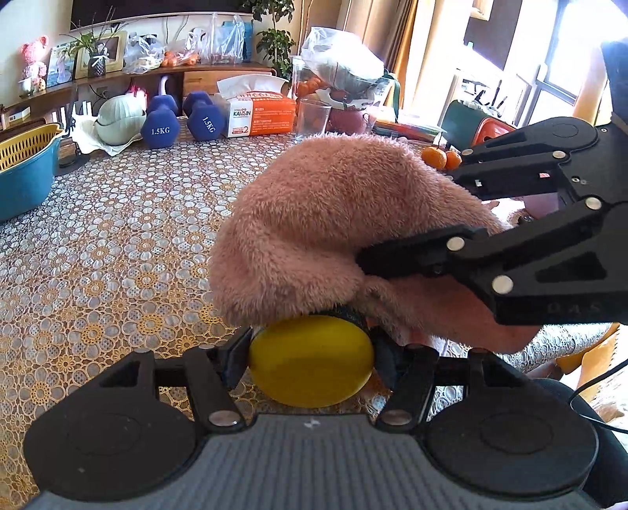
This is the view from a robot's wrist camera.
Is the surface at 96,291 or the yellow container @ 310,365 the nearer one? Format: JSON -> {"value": "yellow container @ 310,365"}
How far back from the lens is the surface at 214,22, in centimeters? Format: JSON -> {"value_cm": 123.7}
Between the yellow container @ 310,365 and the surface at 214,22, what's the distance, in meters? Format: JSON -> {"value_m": 1.925}
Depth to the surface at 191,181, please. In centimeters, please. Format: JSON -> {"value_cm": 33.7}
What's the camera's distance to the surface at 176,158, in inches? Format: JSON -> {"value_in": 14.9}
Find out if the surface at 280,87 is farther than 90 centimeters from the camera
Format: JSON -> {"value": false}
